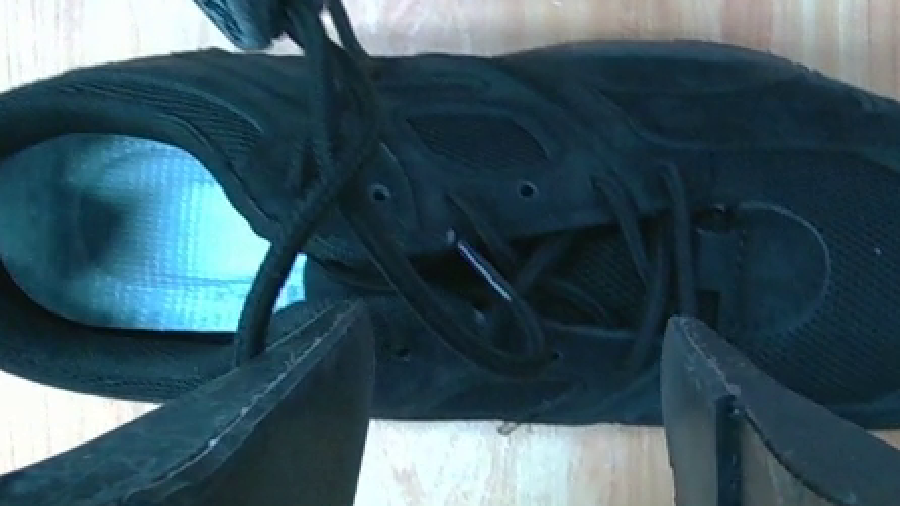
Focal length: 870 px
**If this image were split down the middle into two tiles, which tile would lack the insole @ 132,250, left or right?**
Right.

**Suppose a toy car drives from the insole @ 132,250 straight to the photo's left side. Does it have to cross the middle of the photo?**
No.

